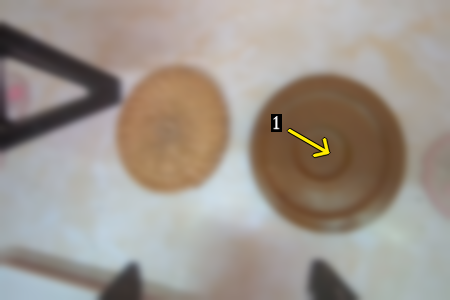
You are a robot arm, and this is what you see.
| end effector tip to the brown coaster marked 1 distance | 12.7 cm |
